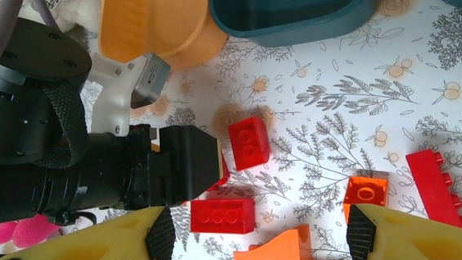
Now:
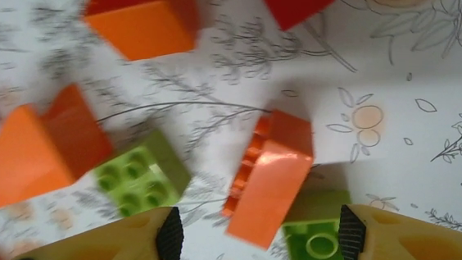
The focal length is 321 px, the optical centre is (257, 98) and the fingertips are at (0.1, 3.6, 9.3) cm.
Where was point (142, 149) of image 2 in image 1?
out of view
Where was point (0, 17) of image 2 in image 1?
[286, 181]
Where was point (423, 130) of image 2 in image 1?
out of view
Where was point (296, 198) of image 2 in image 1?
out of view
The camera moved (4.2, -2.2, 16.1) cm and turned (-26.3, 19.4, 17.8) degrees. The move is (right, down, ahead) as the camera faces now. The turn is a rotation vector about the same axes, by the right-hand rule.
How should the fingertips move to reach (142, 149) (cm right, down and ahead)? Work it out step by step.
Same point in image 1: out of view, so can't triangulate
Depth ≈ 13.8 cm
Right of the camera = (x − centre x) × depth ÷ focal length = (142 − 257) × 13.8 ÷ 321 = -4.9 cm
Down from the camera = (y − centre y) × depth ÷ focal length = (149 − 98) × 13.8 ÷ 321 = 2.2 cm
From the fingertips = (right, down, depth) − fingertips = (-4.9, 2.2, 13.8) − (0.1, 3.6, 9.3) = (-5.0, -1.4, 4.5) cm
Between the fingers? no
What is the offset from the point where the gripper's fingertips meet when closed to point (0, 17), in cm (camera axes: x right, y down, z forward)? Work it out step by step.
Same point in image 1: (286, 181)
Lens distortion: small
With the camera's turn undone = (286, 181) rotated by (26.3, -19.4, -17.8) degrees = (177, 37)
Disparity in x = 177 − 0 = 177 px
Pixels from centre = 177 − 257 = -80 px
Depth = (focal length × move right − pixels from centre × move ahead) ÷ disparity = (321 × 4.2 − (-80) × 16.1) ÷ 177 = (1348.2 − (-1288)) ÷ 177 = 2636.2 ÷ 177 = 14.9 cm
Right of the camera ≈ -12.1 cm
Down from the camera ≈ -3.8 cm
From the fingertips = (right, down, depth) − fingertips = (-12.1, -3.8, 14.9) − (0.1, 3.6, 9.3) = (-12.2, -7.4, 5.6) cm
Between the fingers? no
